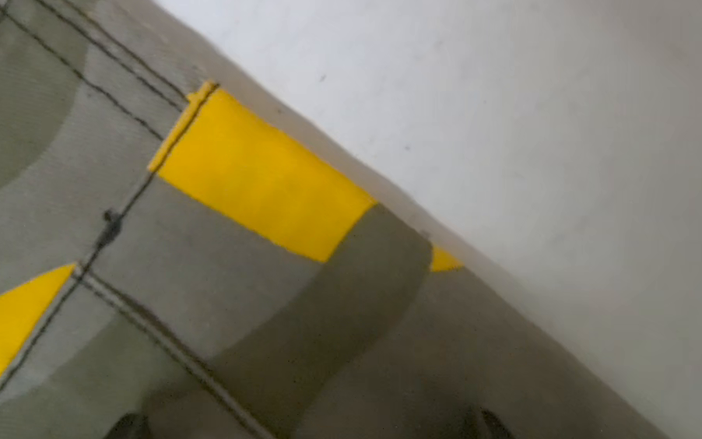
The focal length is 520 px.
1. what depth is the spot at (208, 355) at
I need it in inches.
Close to 4.0 in.
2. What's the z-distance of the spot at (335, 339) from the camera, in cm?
About 10.4 cm.
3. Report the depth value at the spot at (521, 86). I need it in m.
Somewhere near 0.108 m.
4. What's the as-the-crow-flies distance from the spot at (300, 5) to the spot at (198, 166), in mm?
roughly 37 mm
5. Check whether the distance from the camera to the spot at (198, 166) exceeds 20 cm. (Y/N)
N.
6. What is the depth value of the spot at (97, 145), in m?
It's 0.097 m away.
